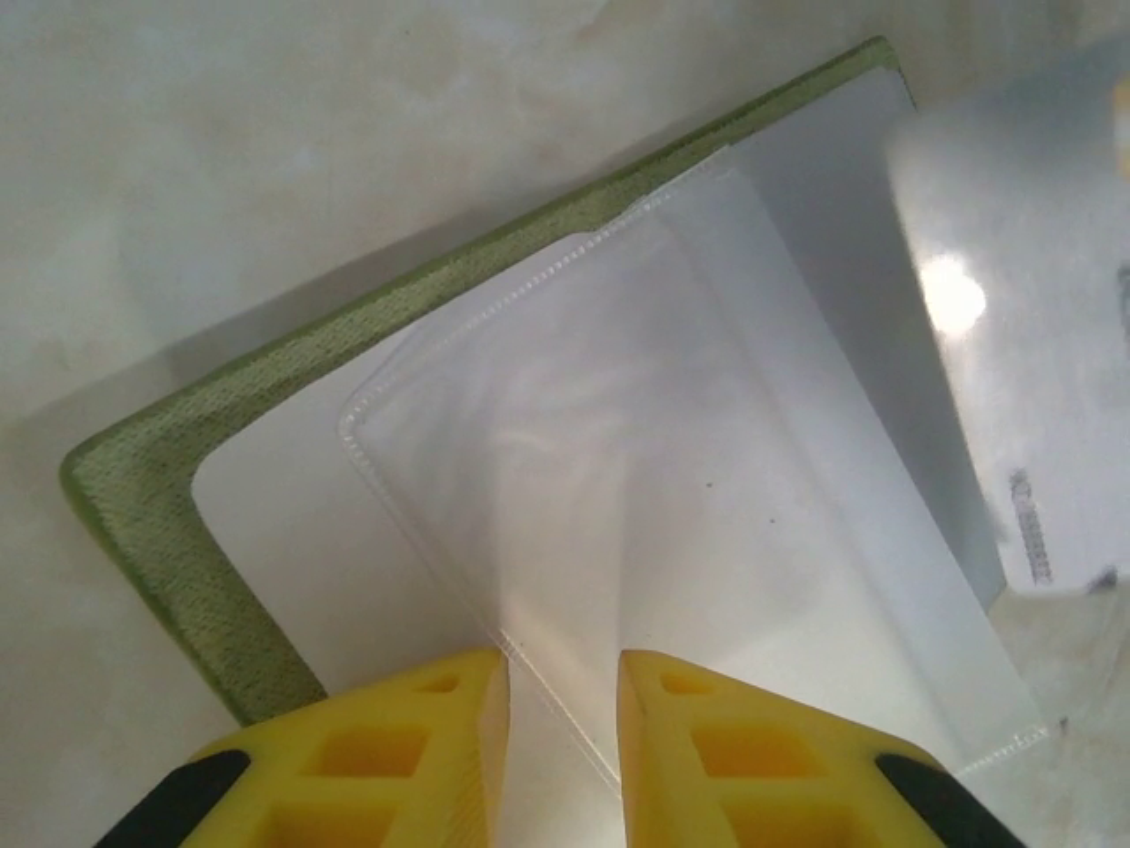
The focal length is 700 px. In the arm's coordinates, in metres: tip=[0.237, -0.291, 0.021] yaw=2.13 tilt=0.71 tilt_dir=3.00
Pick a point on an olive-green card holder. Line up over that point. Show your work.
Olive-green card holder: at (158, 514)
Where the gripper would land: (555, 681)
Offset right in the image ≈ -0.048 m
Offset up in the image ≈ 0.023 m
Image right, in the arm's axes = (cos(yaw), sin(yaw)) = (cos(2.13), sin(2.13)) = (-0.531, 0.848)
Image up, in the arm's axes = (-sin(yaw), cos(yaw)) = (-0.848, -0.531)
Move = offset right * image right + offset up * image up = -0.048 * (-0.531, 0.848) + 0.023 * (-0.848, -0.531) = (0.006, -0.053) m
Target = tip + move = (0.237, -0.291) + (0.006, -0.053) = (0.243, -0.344) m
Length of the move = sqrt(0.006^2 + (-0.053)^2) = 0.053 m
Lined up before the move (within 0.02 m)? 0.053 >= 0.02, so no
